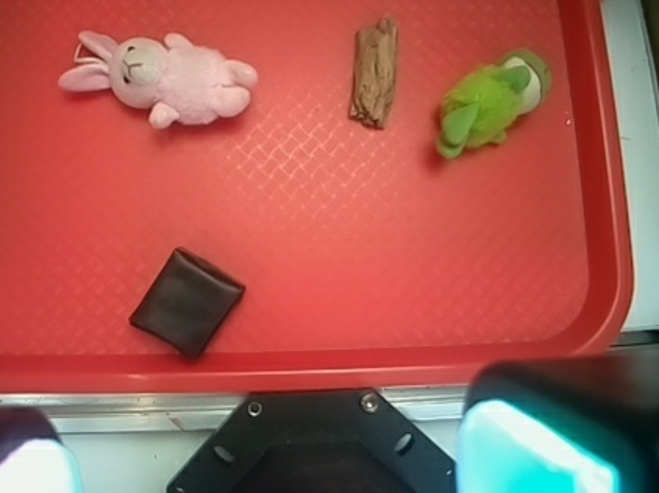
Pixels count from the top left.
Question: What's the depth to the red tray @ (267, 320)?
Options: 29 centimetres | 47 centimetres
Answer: 29 centimetres

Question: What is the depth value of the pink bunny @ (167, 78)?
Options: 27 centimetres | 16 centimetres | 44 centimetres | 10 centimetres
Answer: 27 centimetres

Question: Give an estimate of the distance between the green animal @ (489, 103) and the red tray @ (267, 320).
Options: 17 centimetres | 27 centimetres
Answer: 17 centimetres

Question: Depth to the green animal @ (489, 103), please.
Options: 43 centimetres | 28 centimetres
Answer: 28 centimetres

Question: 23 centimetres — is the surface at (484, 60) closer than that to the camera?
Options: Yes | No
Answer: No

